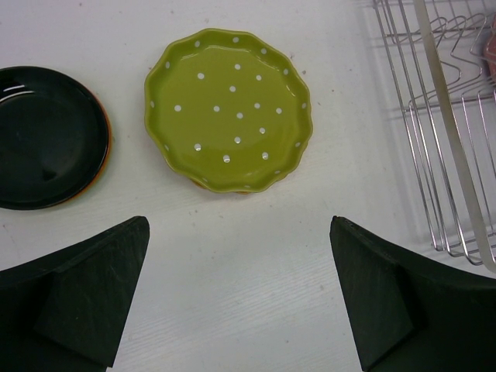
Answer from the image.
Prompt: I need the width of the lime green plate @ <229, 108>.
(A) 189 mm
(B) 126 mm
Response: A

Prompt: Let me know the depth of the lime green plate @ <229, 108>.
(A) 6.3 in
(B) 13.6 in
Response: B

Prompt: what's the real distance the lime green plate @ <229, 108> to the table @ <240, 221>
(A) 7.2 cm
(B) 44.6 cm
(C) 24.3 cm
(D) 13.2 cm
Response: D

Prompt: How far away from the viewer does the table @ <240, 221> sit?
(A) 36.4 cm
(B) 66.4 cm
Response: A

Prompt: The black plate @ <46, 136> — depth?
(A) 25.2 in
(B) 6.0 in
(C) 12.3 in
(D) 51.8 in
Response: C

